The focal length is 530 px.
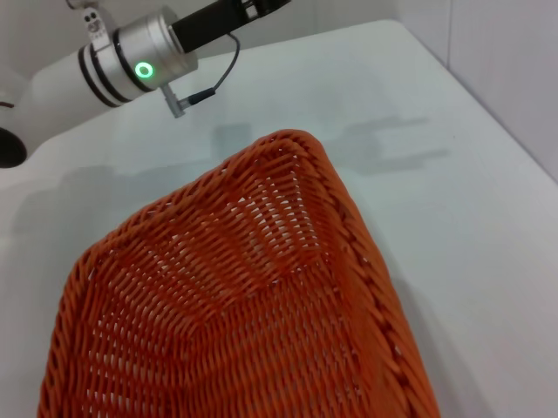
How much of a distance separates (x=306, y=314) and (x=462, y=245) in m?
0.159

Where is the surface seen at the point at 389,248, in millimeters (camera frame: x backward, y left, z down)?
(-499, -99, 36)

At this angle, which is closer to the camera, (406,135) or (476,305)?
(476,305)

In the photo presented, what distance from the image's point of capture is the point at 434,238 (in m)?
0.499

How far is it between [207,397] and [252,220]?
147 millimetres

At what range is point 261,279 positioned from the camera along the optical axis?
48.7 cm

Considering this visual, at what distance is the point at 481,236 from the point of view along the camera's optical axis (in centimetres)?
49.1

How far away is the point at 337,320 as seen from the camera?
0.436 meters

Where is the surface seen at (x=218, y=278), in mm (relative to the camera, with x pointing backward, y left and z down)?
(-471, 59, 61)

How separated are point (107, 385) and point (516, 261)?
1.139ft

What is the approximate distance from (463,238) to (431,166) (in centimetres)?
11.3

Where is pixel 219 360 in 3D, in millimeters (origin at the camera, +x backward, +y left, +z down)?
(-441, 55, 126)

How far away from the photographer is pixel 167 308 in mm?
457

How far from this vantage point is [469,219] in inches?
20.03

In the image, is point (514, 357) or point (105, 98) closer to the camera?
point (514, 357)

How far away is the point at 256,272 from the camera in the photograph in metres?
0.483

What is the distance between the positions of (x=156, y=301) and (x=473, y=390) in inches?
10.16

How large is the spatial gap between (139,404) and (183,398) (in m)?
0.038

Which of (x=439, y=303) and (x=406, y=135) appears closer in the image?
(x=439, y=303)

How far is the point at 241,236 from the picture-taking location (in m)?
0.459

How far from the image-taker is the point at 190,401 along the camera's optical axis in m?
0.422
